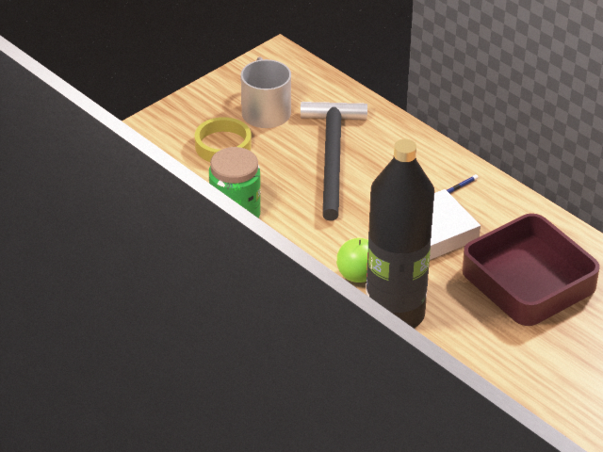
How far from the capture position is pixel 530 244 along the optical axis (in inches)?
102.70

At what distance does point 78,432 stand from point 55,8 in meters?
2.011

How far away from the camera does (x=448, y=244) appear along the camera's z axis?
2.585 m

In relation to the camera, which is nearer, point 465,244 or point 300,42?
point 465,244

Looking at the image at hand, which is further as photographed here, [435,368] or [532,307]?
[532,307]

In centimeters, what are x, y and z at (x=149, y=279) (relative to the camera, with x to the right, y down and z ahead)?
(-20.5, 7.2, 230.8)

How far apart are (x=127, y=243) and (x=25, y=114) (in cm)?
23.2

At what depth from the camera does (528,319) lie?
97.40 inches

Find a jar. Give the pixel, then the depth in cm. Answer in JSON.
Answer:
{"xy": [237, 177], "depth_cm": 256.2}

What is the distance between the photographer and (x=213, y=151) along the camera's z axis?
107.74 inches

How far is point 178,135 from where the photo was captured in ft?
9.201

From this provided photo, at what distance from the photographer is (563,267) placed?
257.0cm

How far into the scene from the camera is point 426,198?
2324 mm

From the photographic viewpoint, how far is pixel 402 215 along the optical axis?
2320mm

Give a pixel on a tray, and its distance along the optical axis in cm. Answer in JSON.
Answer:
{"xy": [529, 268], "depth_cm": 256.8}

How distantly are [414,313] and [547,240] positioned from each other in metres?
0.279

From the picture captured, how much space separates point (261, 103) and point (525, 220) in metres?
0.485

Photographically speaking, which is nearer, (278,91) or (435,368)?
(435,368)

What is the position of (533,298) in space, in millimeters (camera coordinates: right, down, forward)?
(342, 106, 2521)
